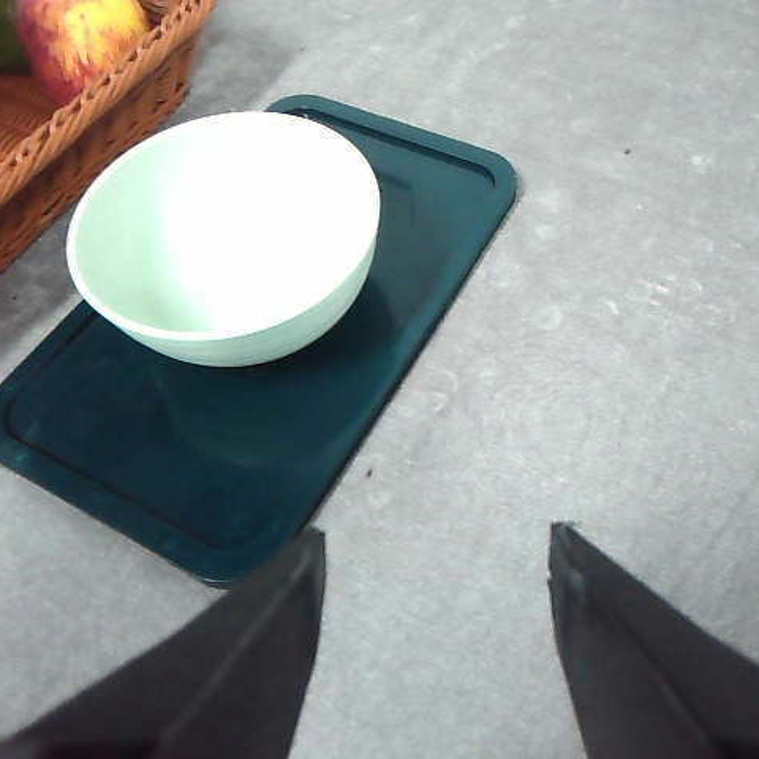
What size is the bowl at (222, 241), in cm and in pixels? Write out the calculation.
Physical size ≈ 12.8 cm
Edges: (68, 239), (373, 239)
Size in pixels = 373 - 68 = 305 px
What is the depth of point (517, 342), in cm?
34.4
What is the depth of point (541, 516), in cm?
29.8
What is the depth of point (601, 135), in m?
0.417
